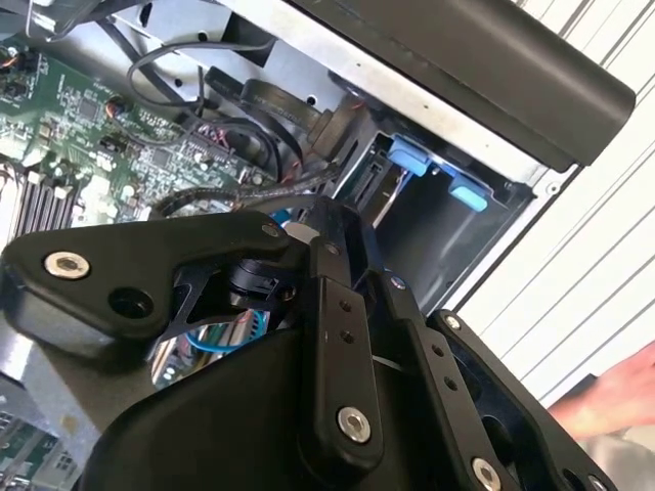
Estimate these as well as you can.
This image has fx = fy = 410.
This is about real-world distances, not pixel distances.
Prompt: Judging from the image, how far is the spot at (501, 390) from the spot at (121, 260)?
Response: ~0.091 m

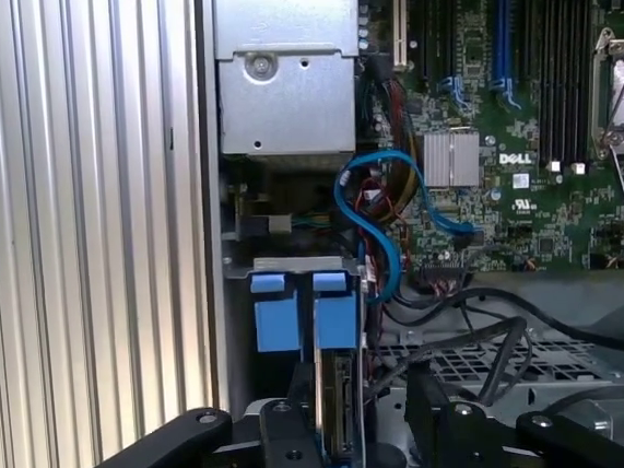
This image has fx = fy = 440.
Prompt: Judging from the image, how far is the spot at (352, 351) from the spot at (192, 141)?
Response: ~0.227 m

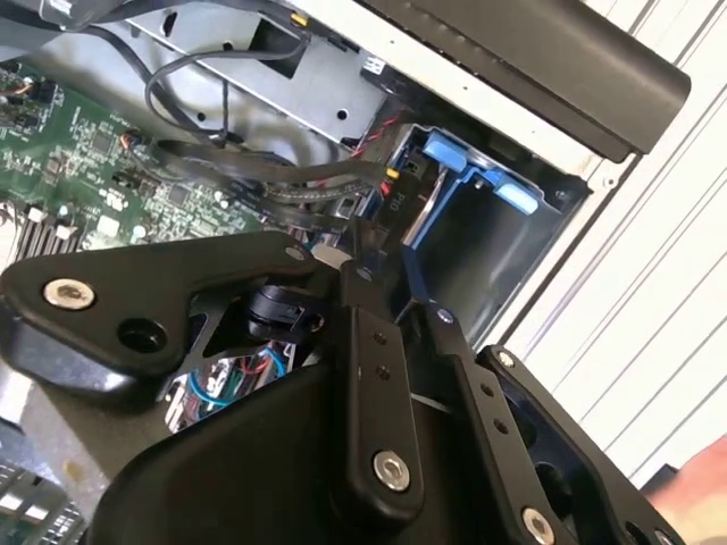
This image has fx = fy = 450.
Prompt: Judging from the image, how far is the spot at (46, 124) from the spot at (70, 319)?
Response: ~0.311 m

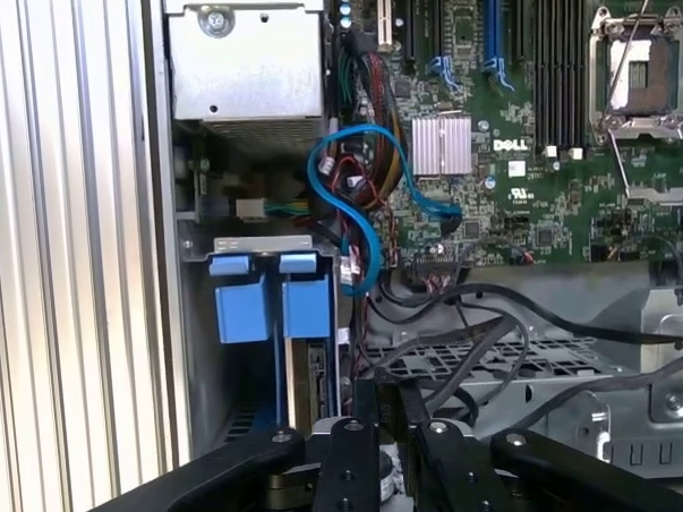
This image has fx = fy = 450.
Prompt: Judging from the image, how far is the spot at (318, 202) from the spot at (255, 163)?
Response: ~0.069 m

